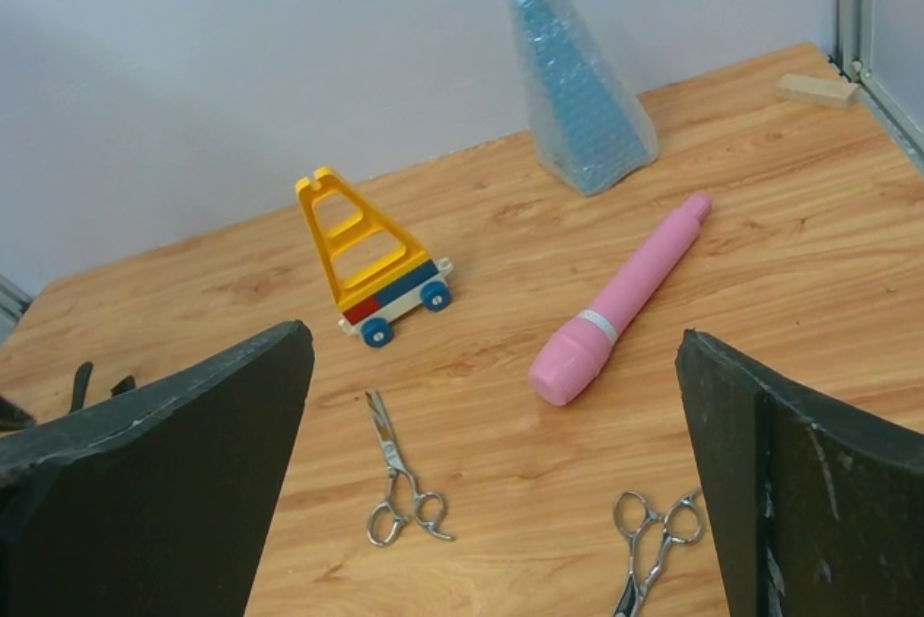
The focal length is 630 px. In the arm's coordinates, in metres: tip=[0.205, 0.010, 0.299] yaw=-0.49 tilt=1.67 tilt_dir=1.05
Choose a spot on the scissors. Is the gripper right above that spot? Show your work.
Scissors: at (384, 426)
Going straight down, the gripper lands: below the image
Gap right in the image ≈ -0.212 m
Gap up in the image ≈ 0.184 m
Image right, in the arm's axes = (cos(yaw), sin(yaw)) = (cos(-0.49), sin(-0.49)) = (0.882, -0.471)
Image up, in the arm's axes = (-sin(yaw), cos(yaw)) = (0.471, 0.882)
Move = gap right · image right + gap up · image up = -0.212 · (0.882, -0.471) + 0.184 · (0.471, 0.882) = (-0.100, 0.262) m
Target = tip + move = (0.205, 0.010) + (-0.100, 0.262) = (0.105, 0.272) m
Distance to move = √((-0.100)² + 0.262²) = 0.280 m
Lined up (within 0.02 m)? 0.280 ≥ 0.02, so no
